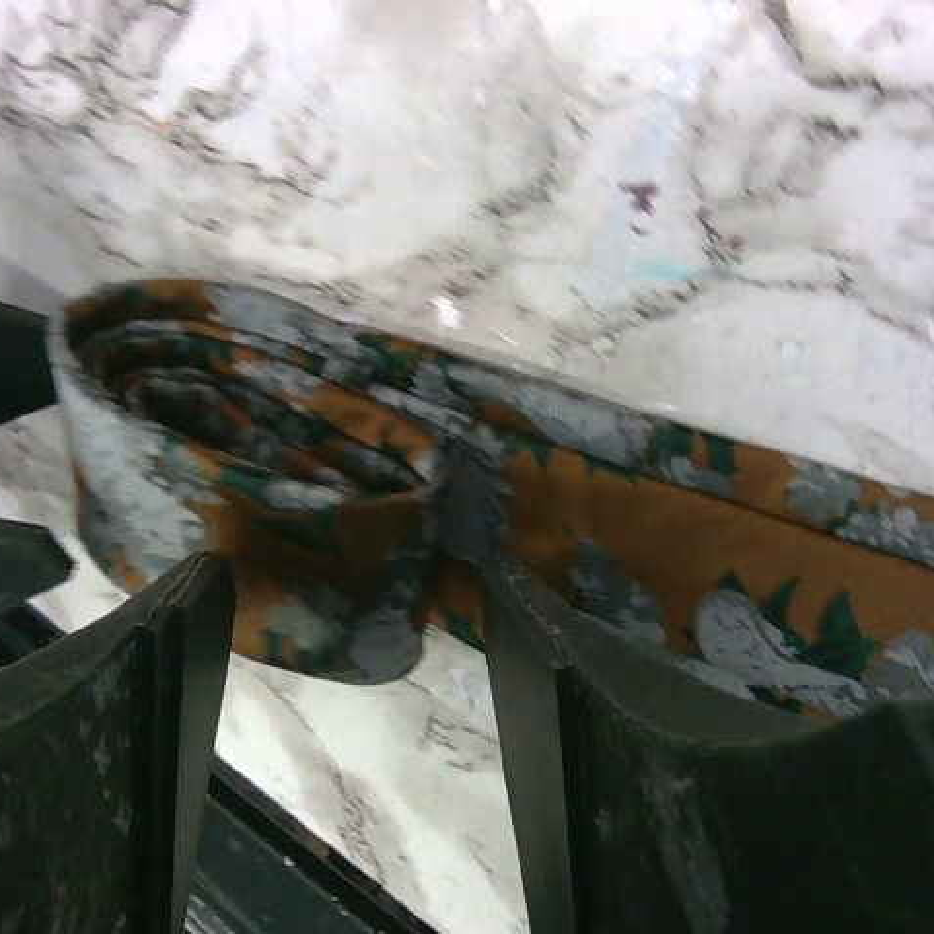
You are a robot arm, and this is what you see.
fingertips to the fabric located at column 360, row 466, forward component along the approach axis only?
0.029m

